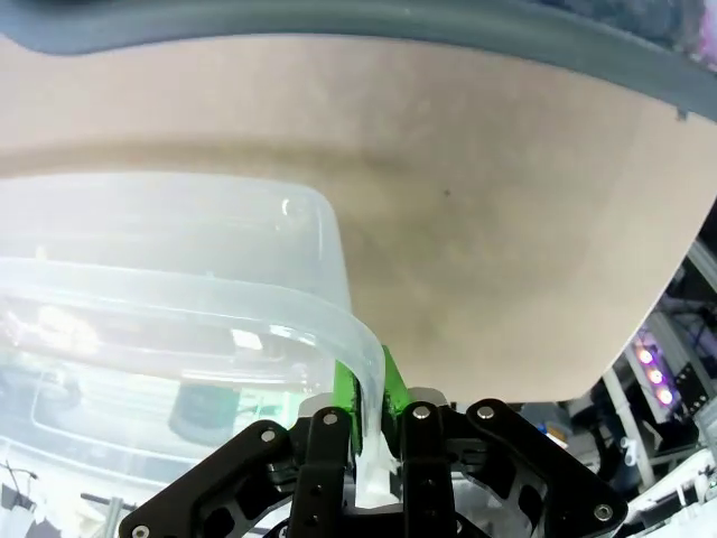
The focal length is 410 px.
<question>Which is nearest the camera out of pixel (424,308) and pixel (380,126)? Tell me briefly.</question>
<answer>Pixel (380,126) is closer.</answer>
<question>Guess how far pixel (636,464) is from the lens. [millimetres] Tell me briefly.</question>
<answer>Its depth is about 1093 mm.</answer>
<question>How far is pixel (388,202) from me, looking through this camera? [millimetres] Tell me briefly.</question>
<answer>200 mm, roughly.</answer>
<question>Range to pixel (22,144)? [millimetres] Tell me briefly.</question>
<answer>It's about 166 mm away.</answer>
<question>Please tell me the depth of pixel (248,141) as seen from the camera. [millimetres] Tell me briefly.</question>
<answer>178 mm or so.</answer>
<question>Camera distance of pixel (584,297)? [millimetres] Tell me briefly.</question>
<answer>Around 245 mm.</answer>
